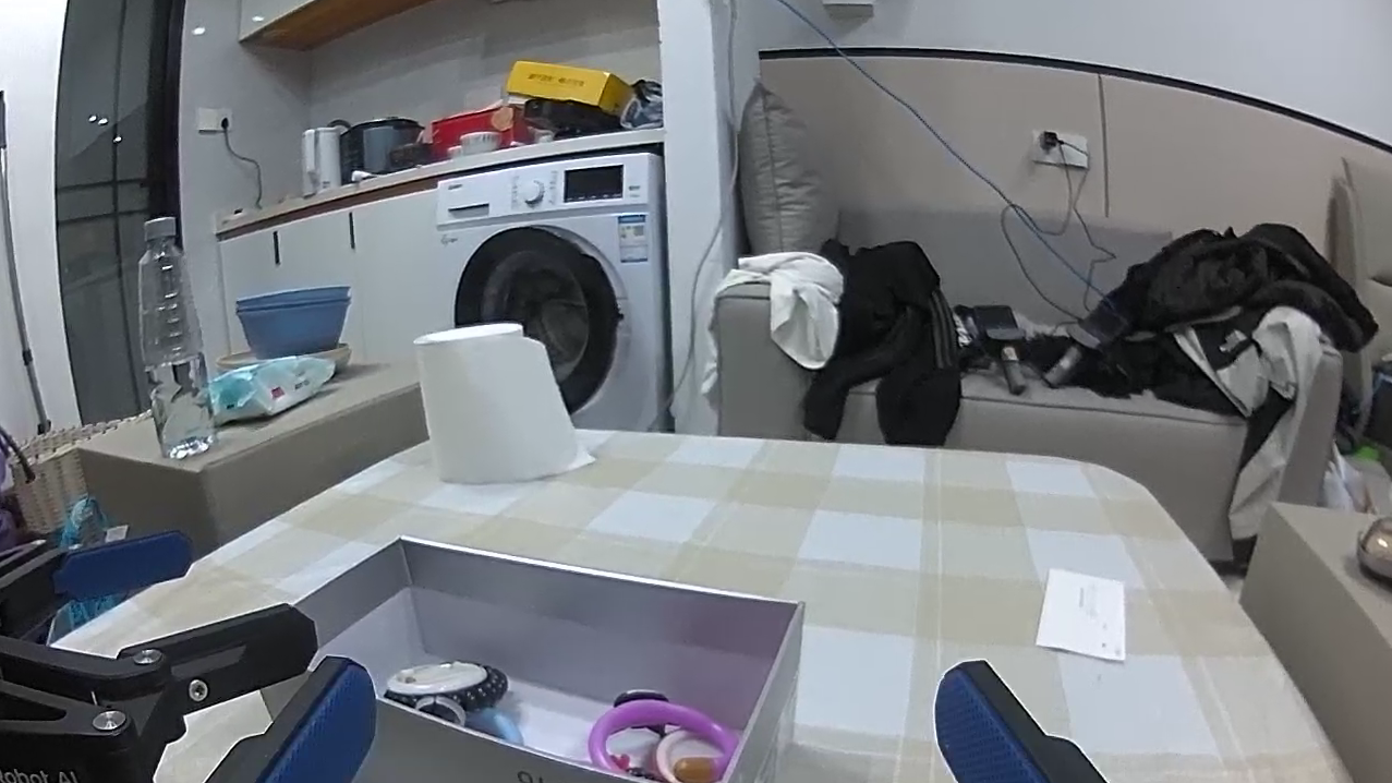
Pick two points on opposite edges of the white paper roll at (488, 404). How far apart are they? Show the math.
Actual size ≈ 11.5 cm
Edge pixels: (426, 417), (558, 391)
Size in the image = √((558 − 426)² + (417 − 391)²) = 135 px
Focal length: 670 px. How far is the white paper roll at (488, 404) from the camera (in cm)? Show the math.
Distance = focal length × actual size / size in the image = 670 × 11.5 / 135 = 57.1 cm
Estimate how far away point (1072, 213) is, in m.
1.48
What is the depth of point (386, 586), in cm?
28.1
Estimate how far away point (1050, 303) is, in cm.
151.0
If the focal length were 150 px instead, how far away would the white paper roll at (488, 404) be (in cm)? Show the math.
Distance = focal length × actual size / size in the image = 150 × 11.5 / 135 = 12.8 cm
